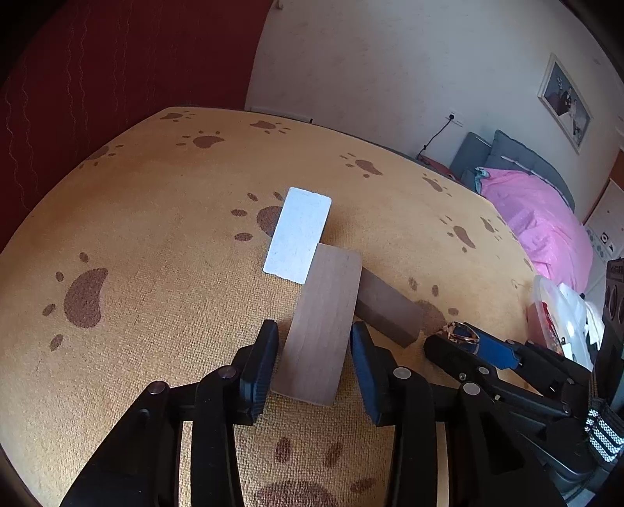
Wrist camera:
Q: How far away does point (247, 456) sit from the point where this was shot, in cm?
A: 8.1 cm
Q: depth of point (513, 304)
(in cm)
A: 22.1 cm
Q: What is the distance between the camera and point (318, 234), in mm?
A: 151 mm
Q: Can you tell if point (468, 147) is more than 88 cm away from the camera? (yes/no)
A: yes
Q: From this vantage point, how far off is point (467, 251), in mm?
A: 253 mm
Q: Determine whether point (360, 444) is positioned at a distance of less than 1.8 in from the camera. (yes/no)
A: no
